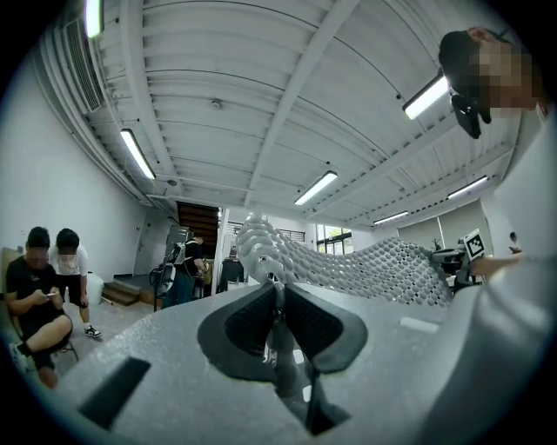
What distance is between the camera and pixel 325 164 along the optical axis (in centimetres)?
209.4

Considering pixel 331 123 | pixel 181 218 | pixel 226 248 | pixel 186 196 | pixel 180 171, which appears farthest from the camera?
pixel 226 248

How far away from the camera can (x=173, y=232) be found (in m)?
2.71

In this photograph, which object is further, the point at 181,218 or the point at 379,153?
the point at 181,218

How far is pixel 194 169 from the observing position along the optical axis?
2232 mm

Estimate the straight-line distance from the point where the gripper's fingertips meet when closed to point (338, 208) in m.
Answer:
4.04

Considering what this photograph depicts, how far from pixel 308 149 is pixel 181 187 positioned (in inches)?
114.14

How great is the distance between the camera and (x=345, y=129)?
55.44 inches

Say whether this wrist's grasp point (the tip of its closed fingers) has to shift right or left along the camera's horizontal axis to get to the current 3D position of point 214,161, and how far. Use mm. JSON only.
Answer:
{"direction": "left", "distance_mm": 1122}

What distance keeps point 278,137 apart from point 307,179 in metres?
1.11

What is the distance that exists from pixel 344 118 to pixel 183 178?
9.103 feet

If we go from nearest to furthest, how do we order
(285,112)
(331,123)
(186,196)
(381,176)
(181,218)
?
1. (285,112)
2. (331,123)
3. (381,176)
4. (186,196)
5. (181,218)

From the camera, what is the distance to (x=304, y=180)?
2564mm

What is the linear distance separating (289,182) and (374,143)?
1.69m

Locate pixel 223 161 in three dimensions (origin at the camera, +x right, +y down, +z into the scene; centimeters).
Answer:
(-94.8, -101.0, 206.2)

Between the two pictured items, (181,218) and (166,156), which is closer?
(166,156)

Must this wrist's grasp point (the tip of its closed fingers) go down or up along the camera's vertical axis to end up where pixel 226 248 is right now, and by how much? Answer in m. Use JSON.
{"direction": "down", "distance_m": 0.971}

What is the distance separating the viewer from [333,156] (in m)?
1.89

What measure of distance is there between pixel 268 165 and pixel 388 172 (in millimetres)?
2106

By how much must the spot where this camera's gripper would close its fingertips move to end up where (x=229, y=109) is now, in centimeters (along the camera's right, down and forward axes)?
(-58.9, -136.1, 112.9)

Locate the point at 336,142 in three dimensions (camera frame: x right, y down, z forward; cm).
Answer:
(83.0, -111.0, 162.9)

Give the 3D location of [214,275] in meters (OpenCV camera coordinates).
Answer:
(-1.551, 1.358, 2.879)

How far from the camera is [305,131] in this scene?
60.11 inches

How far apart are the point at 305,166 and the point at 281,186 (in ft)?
2.53

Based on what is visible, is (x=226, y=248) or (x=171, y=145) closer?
(x=171, y=145)

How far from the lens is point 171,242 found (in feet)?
8.51

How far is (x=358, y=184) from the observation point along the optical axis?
2.36 m
